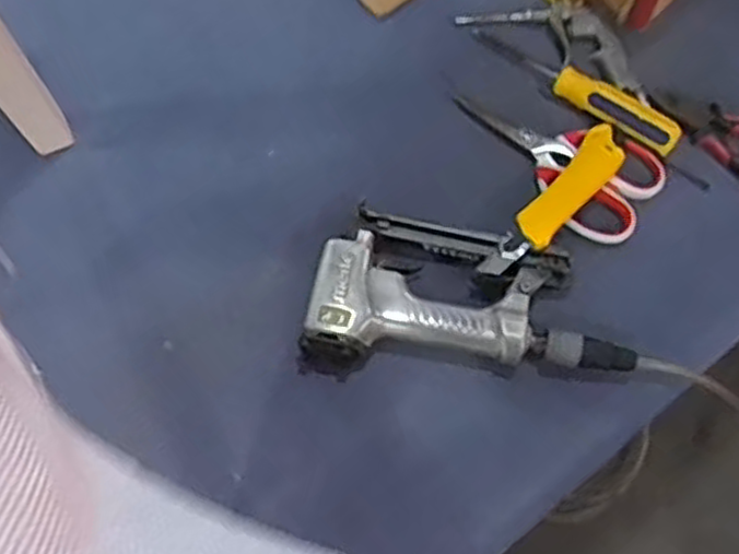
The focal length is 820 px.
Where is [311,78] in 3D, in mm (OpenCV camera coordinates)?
(-52, -176, 744)

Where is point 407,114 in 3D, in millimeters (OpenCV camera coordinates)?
(33, -140, 723)

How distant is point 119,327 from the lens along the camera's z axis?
67.3 cm

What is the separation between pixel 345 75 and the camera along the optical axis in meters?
0.740

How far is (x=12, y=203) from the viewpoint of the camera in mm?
704

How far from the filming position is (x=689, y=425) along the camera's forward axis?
1.332 metres

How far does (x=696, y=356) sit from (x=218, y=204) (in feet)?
1.407

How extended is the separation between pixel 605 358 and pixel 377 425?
0.605ft

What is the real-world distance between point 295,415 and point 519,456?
179 millimetres

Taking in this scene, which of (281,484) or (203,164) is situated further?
(203,164)

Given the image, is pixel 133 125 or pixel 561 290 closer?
pixel 561 290

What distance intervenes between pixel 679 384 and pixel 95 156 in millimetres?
531

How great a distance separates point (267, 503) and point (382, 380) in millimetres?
130

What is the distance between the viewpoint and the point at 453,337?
24.77 inches

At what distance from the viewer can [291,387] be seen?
638mm

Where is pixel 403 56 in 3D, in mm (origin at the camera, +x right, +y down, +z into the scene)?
(31, -196, 746)

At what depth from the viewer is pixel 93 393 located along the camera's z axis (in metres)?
0.647

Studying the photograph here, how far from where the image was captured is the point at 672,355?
0.692m

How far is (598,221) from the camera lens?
684 millimetres

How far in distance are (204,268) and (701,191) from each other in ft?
1.408
